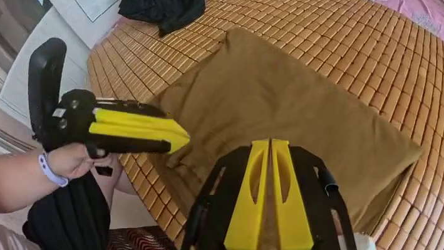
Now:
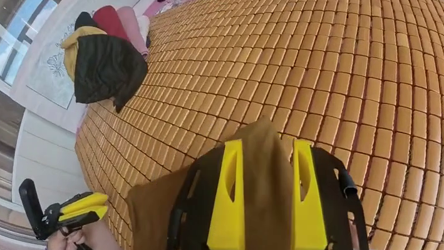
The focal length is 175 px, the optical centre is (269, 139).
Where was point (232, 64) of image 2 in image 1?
[294, 36]
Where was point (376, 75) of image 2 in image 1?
[398, 86]
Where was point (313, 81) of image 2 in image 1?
[355, 72]
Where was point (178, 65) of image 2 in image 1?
[240, 18]
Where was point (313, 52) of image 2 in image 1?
[359, 54]
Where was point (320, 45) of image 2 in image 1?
[366, 51]
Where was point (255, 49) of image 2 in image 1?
[315, 33]
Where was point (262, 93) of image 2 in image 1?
[316, 65]
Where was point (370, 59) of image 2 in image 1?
[397, 74]
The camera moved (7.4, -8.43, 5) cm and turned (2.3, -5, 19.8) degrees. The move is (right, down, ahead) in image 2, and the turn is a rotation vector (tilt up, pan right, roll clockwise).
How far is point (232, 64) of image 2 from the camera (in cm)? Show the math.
Match in image 1: (294, 36)
Lens distortion: too large to triangulate
Depth by eye ≈ 30.0 cm
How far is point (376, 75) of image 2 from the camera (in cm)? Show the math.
Match in image 1: (398, 86)
Lens distortion: too large to triangulate
Depth by eye ≈ 20.7 cm
